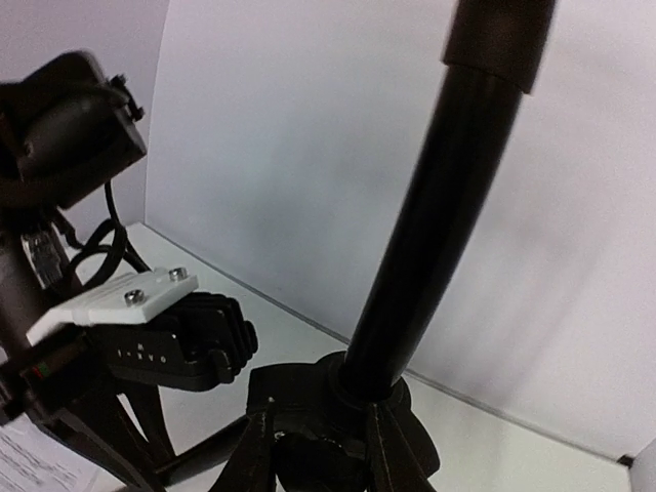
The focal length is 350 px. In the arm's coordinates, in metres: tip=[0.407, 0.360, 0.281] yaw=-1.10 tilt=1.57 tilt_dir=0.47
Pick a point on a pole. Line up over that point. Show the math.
Pole: at (431, 236)
Spot straight below the gripper: (318, 426)
Error right in the picture ≈ 0.014 m
Error up in the picture ≈ 0.011 m
Picture right, in the arm's axes = (cos(yaw), sin(yaw)) = (cos(-1.10), sin(-1.10)) = (0.454, -0.891)
Picture up, in the arm's axes = (-sin(yaw), cos(yaw)) = (0.891, 0.454)
Move = error right × picture right + error up × picture up = 0.014 × (0.454, -0.891) + 0.011 × (0.891, 0.454) = (0.016, -0.007) m
Goal = tip + move = (0.407, 0.360) + (0.016, -0.007) = (0.423, 0.353) m
Distance to move = √(0.016² + (-0.007)²) = 0.017 m
Lined up already (within 0.02 m)? 0.017 < 0.02, so yes
